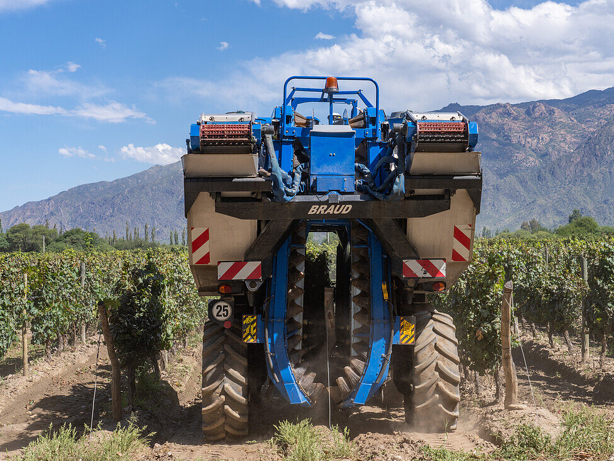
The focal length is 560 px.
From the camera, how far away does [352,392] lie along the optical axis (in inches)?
252

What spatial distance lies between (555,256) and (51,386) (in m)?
17.5

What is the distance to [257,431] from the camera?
7.03 meters

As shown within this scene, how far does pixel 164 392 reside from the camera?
1070cm

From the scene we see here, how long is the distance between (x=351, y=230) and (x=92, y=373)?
9.45 meters

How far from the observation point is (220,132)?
5716mm

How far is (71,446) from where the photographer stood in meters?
6.13

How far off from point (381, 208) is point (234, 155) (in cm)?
165

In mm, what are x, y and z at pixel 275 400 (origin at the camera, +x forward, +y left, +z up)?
(8906, 499, -2712)

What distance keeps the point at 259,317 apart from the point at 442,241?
7.59ft

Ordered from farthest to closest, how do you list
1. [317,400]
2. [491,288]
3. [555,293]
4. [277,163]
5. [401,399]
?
[555,293]
[491,288]
[401,399]
[317,400]
[277,163]

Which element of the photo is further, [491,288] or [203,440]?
[491,288]

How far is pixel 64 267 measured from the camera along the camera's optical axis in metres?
15.4

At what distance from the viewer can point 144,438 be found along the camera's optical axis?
7.30m

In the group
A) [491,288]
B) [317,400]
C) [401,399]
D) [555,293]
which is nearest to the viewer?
[317,400]

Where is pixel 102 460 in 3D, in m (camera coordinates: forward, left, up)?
(5.88, 2.13, -2.40)

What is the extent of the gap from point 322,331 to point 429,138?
126 inches

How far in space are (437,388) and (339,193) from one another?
261 centimetres

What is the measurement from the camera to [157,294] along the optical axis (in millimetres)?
11197

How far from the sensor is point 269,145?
6.16 meters

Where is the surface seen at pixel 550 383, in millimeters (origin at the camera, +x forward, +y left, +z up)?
(12451, -5484, -3456)

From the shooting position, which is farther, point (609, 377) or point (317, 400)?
point (609, 377)

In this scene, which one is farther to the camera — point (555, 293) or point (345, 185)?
point (555, 293)
